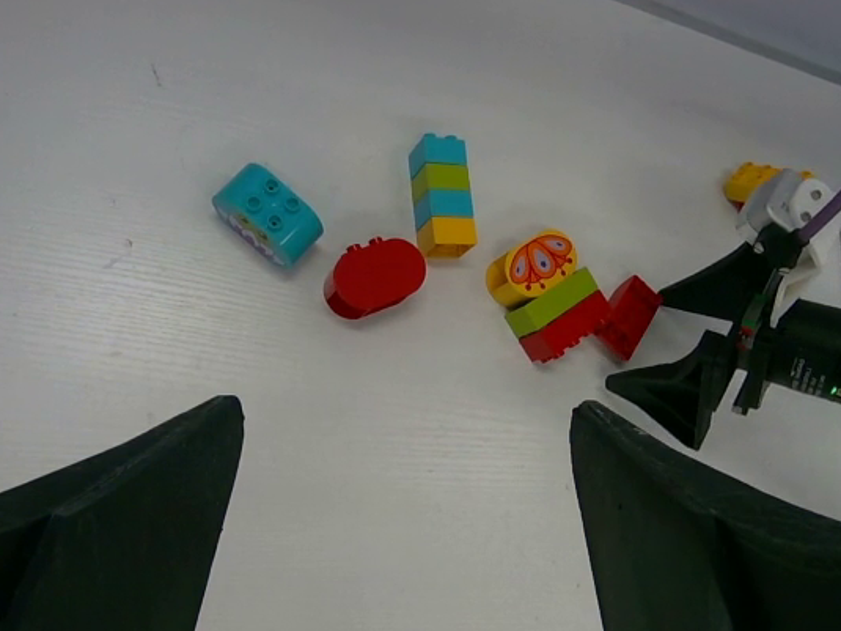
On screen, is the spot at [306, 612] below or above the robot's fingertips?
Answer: In the camera image, the spot at [306, 612] is below the robot's fingertips.
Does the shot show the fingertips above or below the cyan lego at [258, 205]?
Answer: In the shot, the fingertips are below the cyan lego at [258, 205].
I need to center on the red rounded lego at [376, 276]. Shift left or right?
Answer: My answer: left.
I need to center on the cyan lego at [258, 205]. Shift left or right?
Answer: My answer: left.
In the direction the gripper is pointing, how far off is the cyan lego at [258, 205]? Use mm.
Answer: 207 millimetres.
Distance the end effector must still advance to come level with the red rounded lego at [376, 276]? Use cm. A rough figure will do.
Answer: I'd say 19 centimetres.
